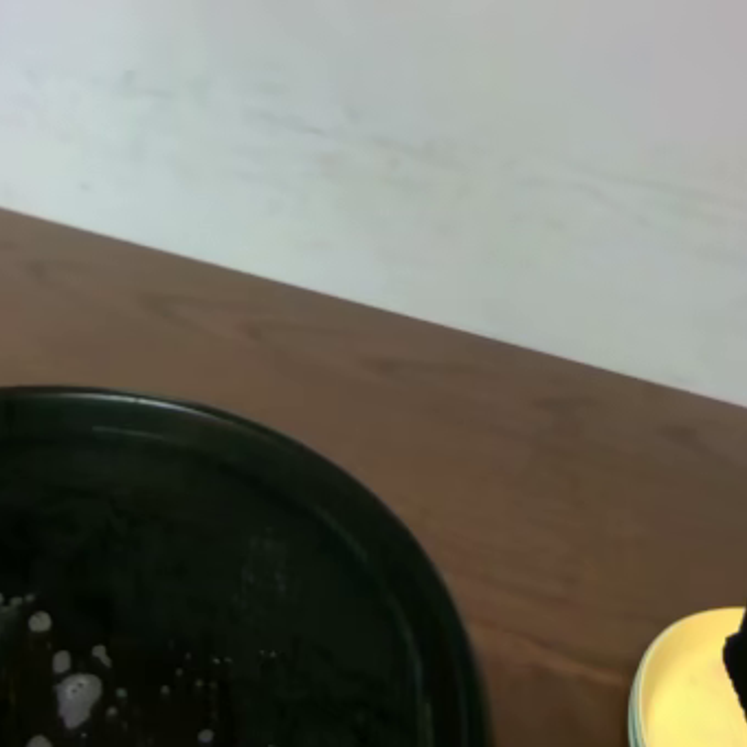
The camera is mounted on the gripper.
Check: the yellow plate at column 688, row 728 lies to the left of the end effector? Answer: No.
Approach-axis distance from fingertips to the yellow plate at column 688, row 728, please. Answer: Roughly 13.8 cm.
